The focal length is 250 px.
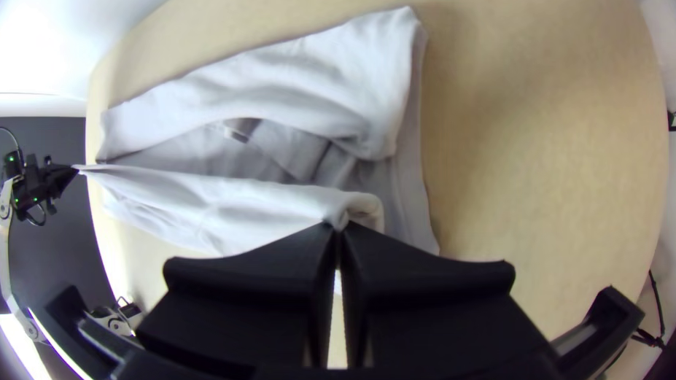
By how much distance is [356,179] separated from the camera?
18.3 centimetres

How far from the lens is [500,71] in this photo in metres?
0.14

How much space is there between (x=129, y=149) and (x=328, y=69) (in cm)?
33.0

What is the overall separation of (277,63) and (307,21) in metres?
0.05

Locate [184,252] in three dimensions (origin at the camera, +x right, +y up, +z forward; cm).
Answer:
(-20.1, -8.9, 27.9)

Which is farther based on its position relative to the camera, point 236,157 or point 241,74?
point 236,157

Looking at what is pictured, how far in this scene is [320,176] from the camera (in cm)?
19.0

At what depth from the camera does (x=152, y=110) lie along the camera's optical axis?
0.24 m

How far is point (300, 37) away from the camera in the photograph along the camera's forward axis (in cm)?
18.7

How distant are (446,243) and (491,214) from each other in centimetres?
4.3

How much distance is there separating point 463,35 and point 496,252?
0.574 feet

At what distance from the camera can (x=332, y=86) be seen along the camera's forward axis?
0.552 feet

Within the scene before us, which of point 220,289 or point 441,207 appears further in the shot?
point 441,207

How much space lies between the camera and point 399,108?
15.3 cm

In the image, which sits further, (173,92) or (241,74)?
(173,92)

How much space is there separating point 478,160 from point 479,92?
51 mm

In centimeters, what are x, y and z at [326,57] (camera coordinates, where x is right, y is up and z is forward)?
(-0.9, 9.9, 16.9)

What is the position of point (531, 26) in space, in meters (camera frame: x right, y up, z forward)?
(0.160, 0.126, 0.124)

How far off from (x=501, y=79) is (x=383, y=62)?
9.4 cm

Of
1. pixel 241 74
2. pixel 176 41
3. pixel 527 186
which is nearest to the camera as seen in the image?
pixel 527 186

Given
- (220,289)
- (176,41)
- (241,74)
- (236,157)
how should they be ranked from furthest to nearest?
(176,41)
(236,157)
(241,74)
(220,289)

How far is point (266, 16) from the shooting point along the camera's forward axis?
7.75 inches

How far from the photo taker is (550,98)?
0.13 m
